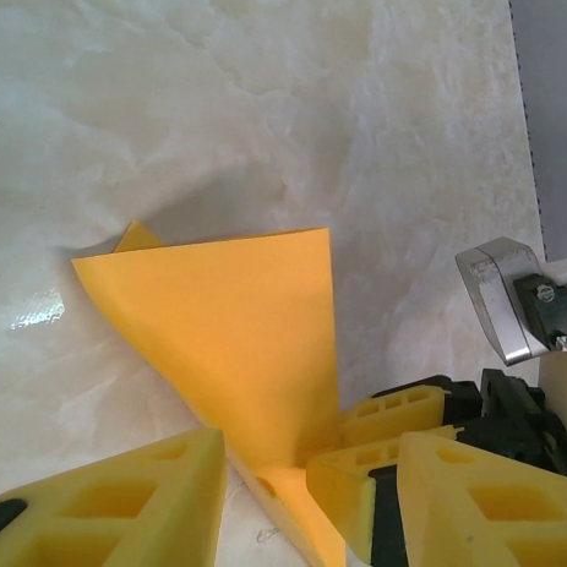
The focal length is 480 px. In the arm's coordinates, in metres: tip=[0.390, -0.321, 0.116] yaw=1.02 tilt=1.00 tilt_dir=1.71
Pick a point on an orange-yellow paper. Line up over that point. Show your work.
Orange-yellow paper: at (228, 316)
Spot straight below the gripper: (79, 402)
Offset right in the picture ≈ 0.037 m
Offset up in the picture ≈ 0.028 m
Picture right, in the arm's axes = (cos(yaw), sin(yaw)) = (cos(1.02), sin(1.02)) = (0.523, 0.852)
Picture up, in the arm's axes = (-sin(yaw), cos(yaw)) = (-0.852, 0.523)
Move = offset right × picture right + offset up × picture up = 0.037 × (0.523, 0.852) + 0.028 × (-0.852, 0.523) = (-0.005, 0.046) m
New position = tip + move = (0.390, -0.321) + (-0.005, 0.046) = (0.385, -0.275) m
Distance to move = √((-0.005)² + 0.046²) = 0.046 m
Lined up before moving (within 0.02 m)? 0.046 ≥ 0.02, so no
